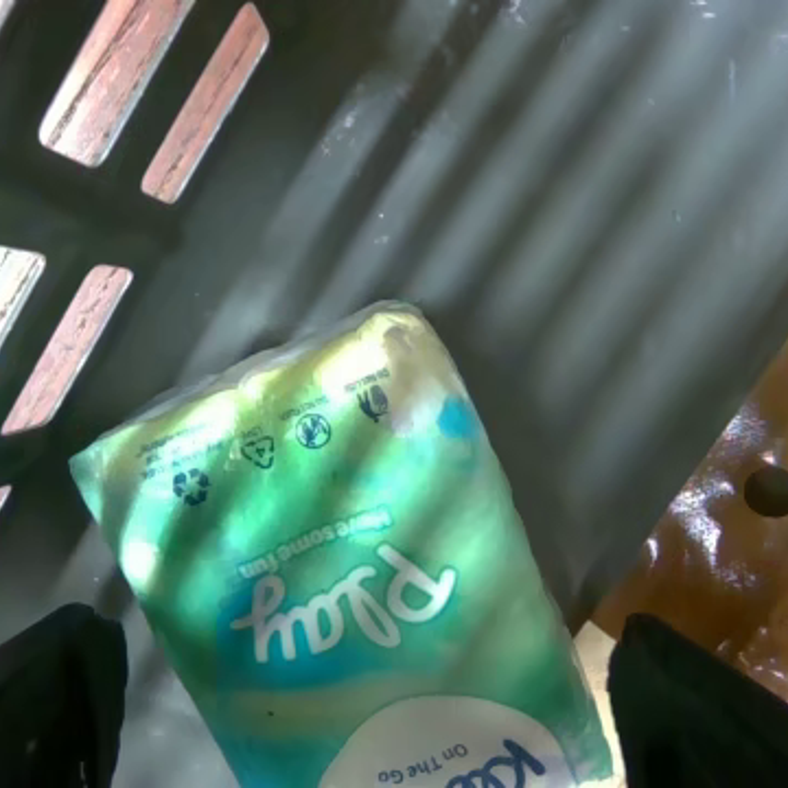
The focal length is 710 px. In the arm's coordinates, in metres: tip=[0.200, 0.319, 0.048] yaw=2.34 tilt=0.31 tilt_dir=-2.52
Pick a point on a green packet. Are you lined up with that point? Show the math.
Green packet: at (300, 502)
Going straight down, the gripper lands at: (353, 647)
Gap right in the image ≈ -0.007 m
Gap up in the image ≈ 0.021 m
Image right, in the arm's axes = (cos(yaw), sin(yaw)) = (cos(2.34), sin(2.34)) = (-0.696, 0.718)
Image up, in the arm's axes = (-sin(yaw), cos(yaw)) = (-0.718, -0.696)
Move = gap right × image right + gap up × image up = -0.007 × (-0.696, 0.718) + 0.021 × (-0.718, -0.696) = (-0.010, -0.020) m
Goal = tip + move = (0.200, 0.319) + (-0.010, -0.020) = (0.190, 0.299) m
Length of the move = √((-0.010)² + (-0.020)²) = 0.022 m
Lined up (within 0.02 m)? 0.022 ≥ 0.02, so no
